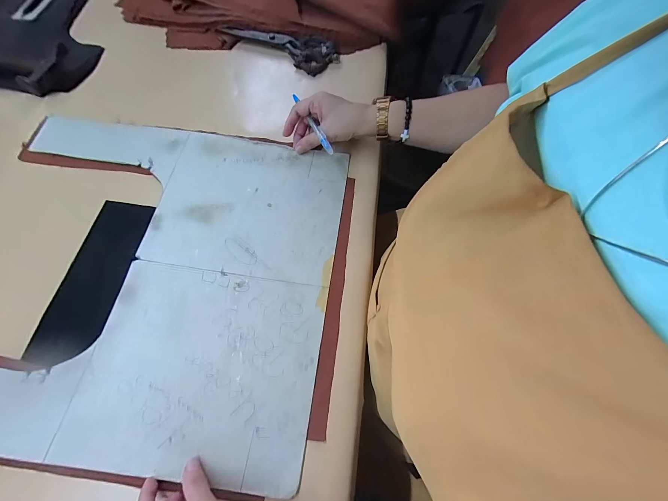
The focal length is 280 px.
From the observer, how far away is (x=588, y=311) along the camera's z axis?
12.4 cm

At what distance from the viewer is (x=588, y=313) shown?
123 mm

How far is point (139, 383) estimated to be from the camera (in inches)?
12.57

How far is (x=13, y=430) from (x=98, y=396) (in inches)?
3.11

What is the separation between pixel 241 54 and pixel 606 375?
65.3cm

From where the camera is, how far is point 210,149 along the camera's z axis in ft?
1.449

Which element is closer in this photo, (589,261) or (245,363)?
(589,261)

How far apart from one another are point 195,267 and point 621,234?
15.66 inches

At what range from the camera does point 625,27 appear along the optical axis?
15.2 cm

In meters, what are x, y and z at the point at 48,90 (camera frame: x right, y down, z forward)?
(-0.482, -0.271, 0.476)

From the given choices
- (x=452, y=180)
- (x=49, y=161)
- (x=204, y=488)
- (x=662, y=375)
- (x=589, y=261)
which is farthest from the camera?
(x=49, y=161)

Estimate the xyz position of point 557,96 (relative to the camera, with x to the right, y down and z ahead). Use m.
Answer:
(0.137, -0.094, 0.173)

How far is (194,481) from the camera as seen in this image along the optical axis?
27.2cm

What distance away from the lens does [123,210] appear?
406 millimetres

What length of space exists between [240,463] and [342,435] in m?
0.109

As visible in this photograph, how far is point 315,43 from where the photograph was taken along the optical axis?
1.690ft

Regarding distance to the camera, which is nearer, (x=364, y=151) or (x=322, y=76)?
(x=364, y=151)

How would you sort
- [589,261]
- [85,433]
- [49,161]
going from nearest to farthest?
1. [589,261]
2. [85,433]
3. [49,161]

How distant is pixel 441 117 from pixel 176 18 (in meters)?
0.545

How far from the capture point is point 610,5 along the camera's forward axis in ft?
0.549

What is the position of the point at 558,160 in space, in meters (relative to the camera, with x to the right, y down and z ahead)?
(0.121, -0.048, 0.153)

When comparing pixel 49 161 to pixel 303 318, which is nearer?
pixel 303 318

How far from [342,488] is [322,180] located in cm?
37.4
